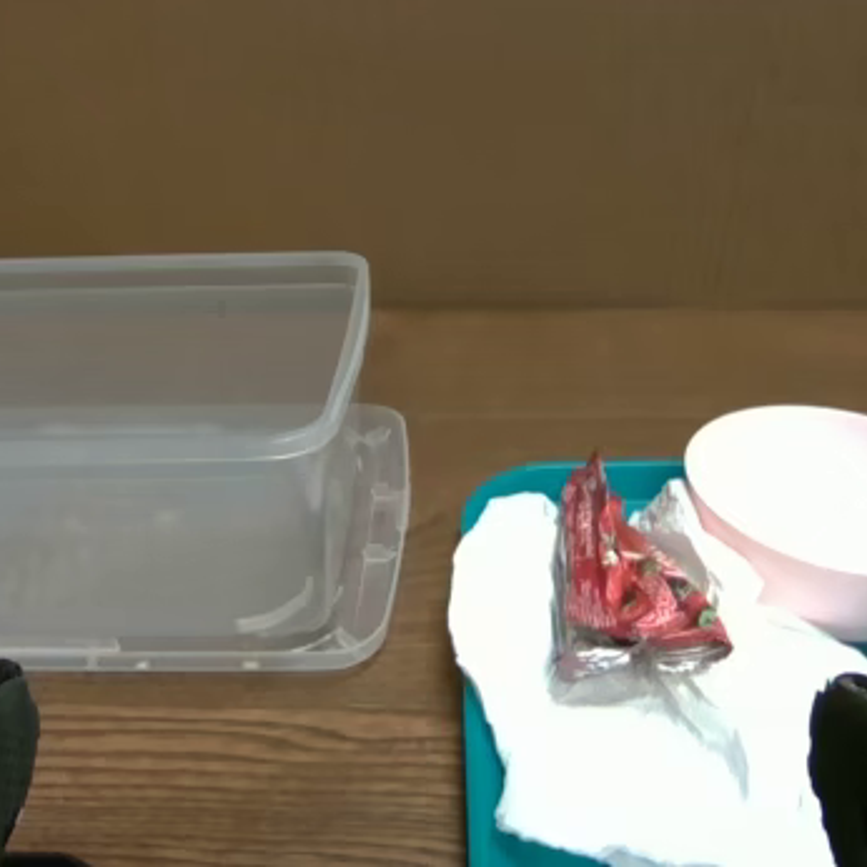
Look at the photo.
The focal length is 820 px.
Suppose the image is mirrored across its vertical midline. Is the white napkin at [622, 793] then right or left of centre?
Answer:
left
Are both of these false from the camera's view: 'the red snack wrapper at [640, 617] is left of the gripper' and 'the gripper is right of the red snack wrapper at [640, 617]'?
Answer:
yes
